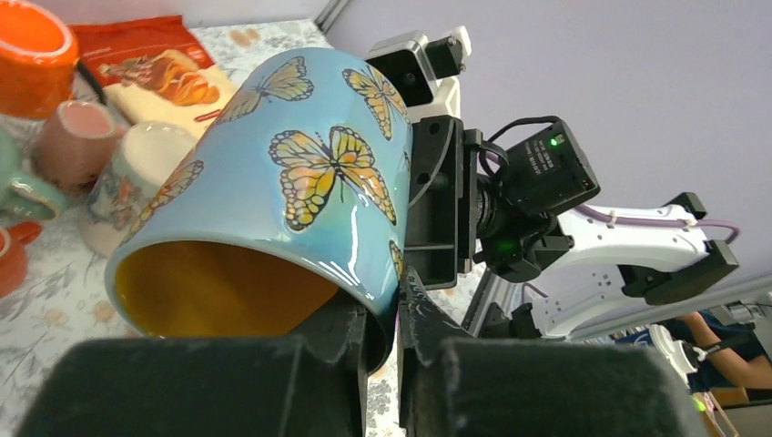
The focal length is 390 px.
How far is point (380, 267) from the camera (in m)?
0.114
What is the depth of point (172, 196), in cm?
10.8
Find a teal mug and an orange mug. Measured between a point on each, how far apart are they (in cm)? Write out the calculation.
Teal mug: pixel (33, 200), depth ≈ 34.4 cm
Orange mug: pixel (20, 234), depth ≈ 33.9 cm
Difference in the image plane ≈ 3.0 cm
Depth difference = 34.4 - 33.9 = 0.5 cm
Total distance = √(difference in the image plane² + depth difference²) = √(3.0² + 0.5²) = 3.0 cm
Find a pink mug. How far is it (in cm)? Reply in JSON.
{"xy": [76, 141], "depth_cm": 36.3}
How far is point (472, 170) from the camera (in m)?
0.244
